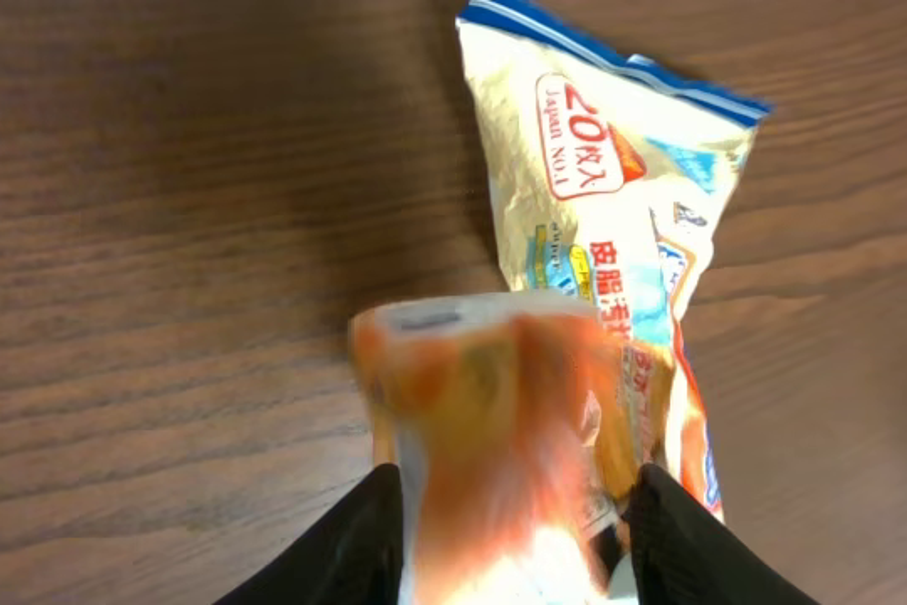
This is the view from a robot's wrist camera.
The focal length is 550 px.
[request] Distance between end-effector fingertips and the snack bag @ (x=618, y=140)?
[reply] 0.104 m
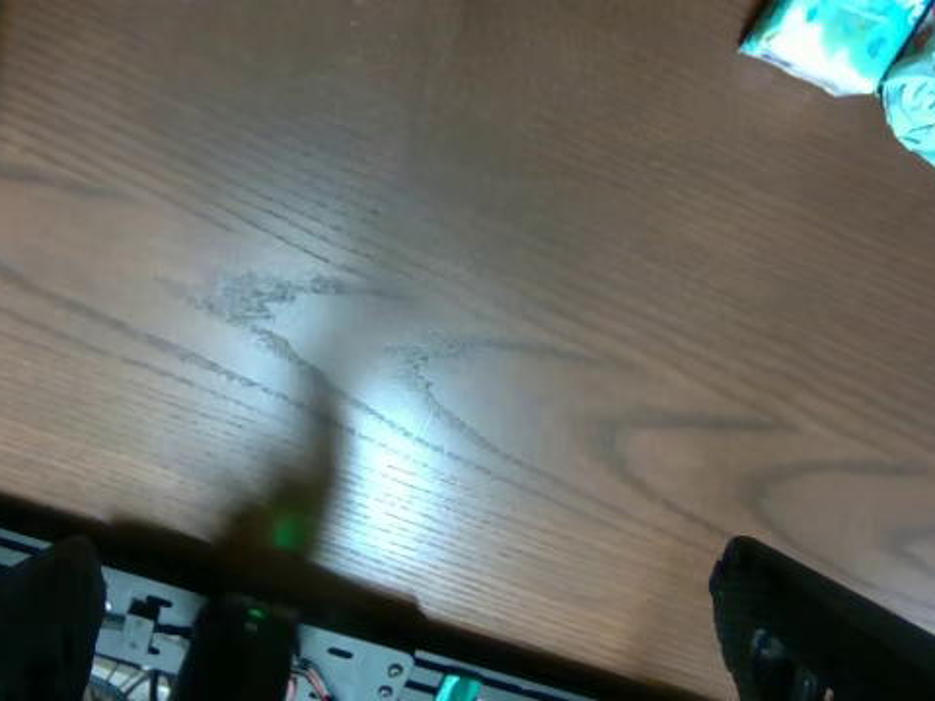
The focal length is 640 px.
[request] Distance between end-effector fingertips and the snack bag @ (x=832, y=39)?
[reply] 0.271 m
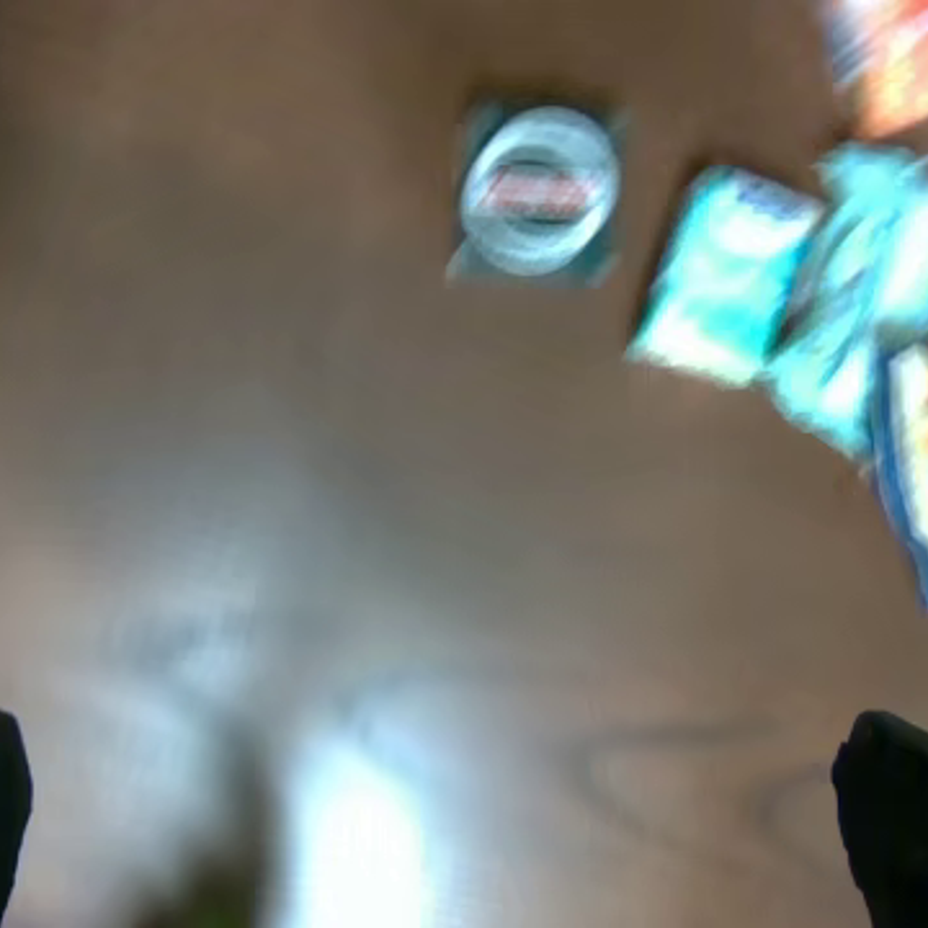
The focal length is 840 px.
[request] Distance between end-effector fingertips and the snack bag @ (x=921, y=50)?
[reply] 0.390 m
